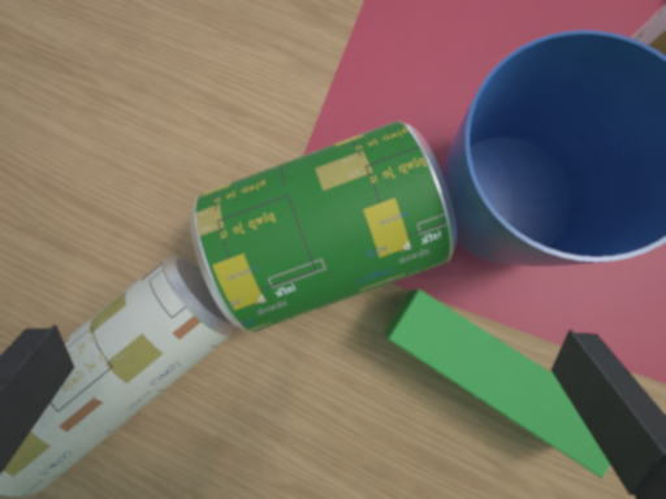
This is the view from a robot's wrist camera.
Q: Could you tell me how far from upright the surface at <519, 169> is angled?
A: 90 deg
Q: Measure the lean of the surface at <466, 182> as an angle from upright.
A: 0 deg
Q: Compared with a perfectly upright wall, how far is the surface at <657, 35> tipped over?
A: 0 deg
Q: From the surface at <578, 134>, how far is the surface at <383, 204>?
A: 12.3 cm
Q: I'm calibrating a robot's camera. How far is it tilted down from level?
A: 82 deg
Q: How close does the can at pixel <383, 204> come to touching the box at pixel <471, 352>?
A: 0.8 cm
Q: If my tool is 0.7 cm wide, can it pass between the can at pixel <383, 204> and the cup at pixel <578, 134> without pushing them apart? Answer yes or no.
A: no
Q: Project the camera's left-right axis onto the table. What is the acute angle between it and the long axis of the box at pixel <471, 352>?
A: 33 deg
